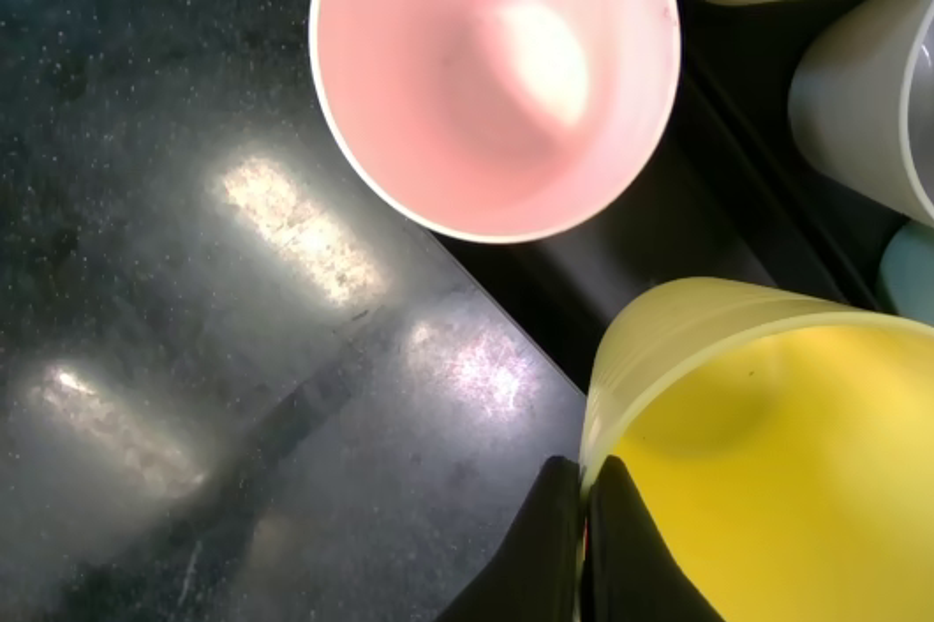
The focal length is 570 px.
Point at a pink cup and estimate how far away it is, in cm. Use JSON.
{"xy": [496, 97], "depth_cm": 19.7}
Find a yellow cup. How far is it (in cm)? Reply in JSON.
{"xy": [832, 443], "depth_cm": 14.0}
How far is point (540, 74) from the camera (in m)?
0.197
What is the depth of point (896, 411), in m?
0.121
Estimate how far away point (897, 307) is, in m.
0.208
